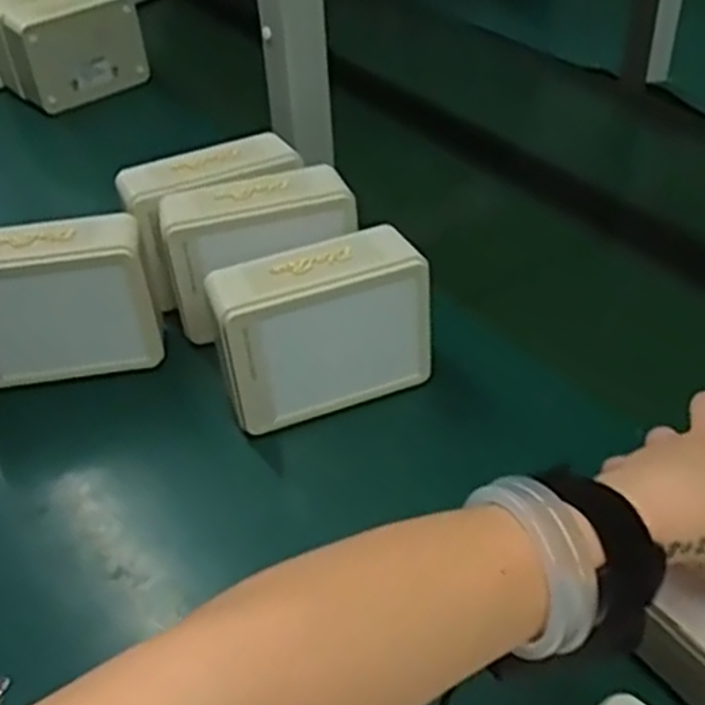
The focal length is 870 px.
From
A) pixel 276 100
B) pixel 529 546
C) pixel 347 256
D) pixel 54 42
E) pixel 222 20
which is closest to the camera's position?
pixel 529 546

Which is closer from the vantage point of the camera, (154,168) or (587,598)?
(587,598)

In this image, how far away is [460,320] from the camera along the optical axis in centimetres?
78.7

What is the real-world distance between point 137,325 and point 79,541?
0.157 m

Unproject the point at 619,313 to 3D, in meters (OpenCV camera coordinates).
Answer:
(0.268, -0.039, 0.879)

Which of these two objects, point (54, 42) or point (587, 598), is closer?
point (587, 598)

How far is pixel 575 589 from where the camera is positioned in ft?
0.997

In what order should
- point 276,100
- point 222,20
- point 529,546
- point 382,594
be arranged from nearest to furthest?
point 382,594, point 529,546, point 276,100, point 222,20

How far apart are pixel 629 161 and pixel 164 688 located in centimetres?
90.5

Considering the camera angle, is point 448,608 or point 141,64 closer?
point 448,608

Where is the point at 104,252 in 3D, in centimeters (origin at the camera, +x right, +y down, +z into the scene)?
(-16.5, -6.6, 58.2)

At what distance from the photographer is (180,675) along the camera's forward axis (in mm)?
238

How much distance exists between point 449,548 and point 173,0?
1.162 metres

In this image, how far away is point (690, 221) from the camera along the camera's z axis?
3.181ft

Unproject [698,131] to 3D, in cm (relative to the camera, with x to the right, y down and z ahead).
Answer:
(36.9, -23.5, 94.2)

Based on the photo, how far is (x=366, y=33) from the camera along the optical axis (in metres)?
1.365

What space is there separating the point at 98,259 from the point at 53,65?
1.495 feet

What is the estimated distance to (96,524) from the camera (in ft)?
1.795

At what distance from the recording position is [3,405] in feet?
2.131

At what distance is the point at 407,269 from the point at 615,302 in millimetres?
394

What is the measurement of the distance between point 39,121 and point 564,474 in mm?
840

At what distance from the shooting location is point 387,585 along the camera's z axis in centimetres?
26.6

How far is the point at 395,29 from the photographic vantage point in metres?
1.334
